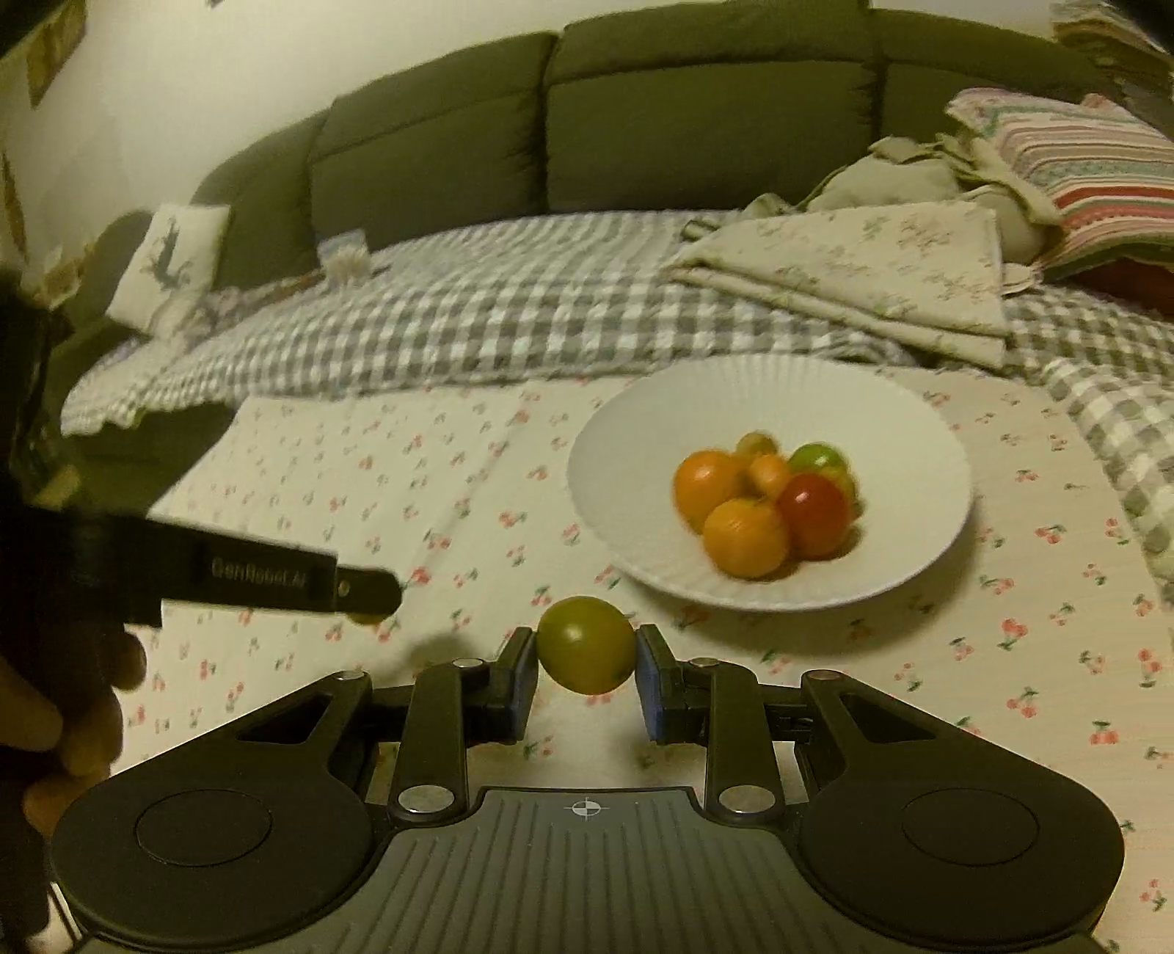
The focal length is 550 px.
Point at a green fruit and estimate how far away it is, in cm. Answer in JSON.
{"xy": [585, 644], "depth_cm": 12.5}
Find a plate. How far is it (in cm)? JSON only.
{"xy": [918, 558], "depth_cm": 19.6}
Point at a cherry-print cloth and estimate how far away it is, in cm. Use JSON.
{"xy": [412, 500], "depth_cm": 35.6}
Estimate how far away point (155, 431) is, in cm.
69.9
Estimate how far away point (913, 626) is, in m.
0.21
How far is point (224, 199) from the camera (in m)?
1.03
